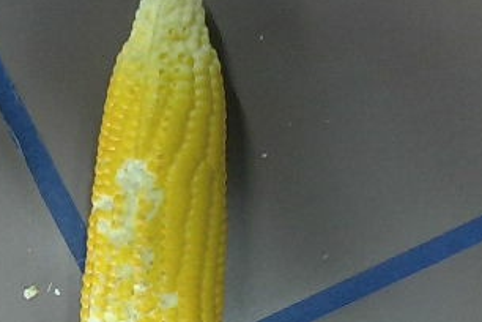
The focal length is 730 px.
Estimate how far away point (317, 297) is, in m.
0.292
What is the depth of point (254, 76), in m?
0.277
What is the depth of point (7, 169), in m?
0.281
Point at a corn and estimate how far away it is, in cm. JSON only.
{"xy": [150, 316], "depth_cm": 24.3}
